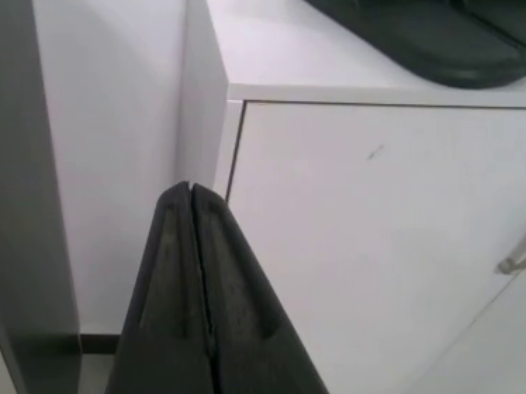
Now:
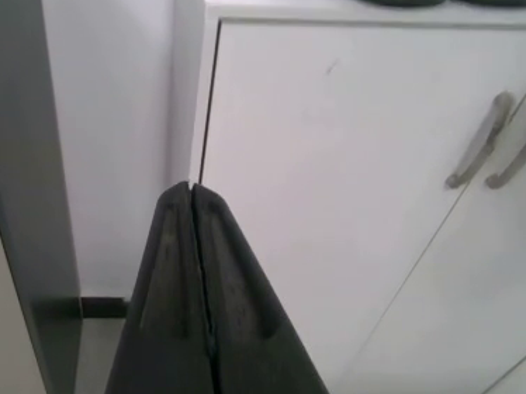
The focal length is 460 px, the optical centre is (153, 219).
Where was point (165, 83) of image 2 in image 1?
[172, 121]
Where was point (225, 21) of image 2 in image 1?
[251, 102]
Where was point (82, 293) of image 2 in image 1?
[81, 329]
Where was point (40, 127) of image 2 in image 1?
[34, 174]
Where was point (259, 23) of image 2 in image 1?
[291, 105]
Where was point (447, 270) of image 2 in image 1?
[488, 348]
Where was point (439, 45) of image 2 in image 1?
[507, 130]
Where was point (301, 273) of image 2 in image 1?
[324, 352]
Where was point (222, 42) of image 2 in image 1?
[246, 126]
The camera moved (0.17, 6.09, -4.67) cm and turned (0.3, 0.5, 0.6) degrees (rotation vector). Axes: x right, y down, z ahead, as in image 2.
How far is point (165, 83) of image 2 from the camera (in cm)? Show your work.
In image 1: (172, 121)
Lens distortion: small
Corrected for the turn = (172, 121) rotated by (-0.3, -0.5, -0.6) degrees = (167, 123)
Disparity in y = 123 - 83 = 40 px
Pixels from centre = 123 - 219 = -96 px
Depth = (focal length * move down - pixels from centre * move ahead) / disparity = (460 * 6.09 - (-96) * (-4.67)) / 40 = (2801.4 - 448.32) / 40 = 2353.08 / 40 = 58.8 cm
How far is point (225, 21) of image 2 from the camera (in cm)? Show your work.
In image 1: (251, 102)
Lens distortion: small
Corrected for the turn = (251, 102) rotated by (-0.3, -0.5, -0.6) degrees = (245, 104)
Disparity in y = 104 - 21 = 83 px
Pixels from centre = 104 - 219 = -115 px
Depth = (focal length * move down - pixels from centre * move ahead) / disparity = (460 * 6.09 - (-115) * (-4.67)) / 83 = (2801.4 - 537.05) / 83 = 2264.35 / 83 = 27.3 cm
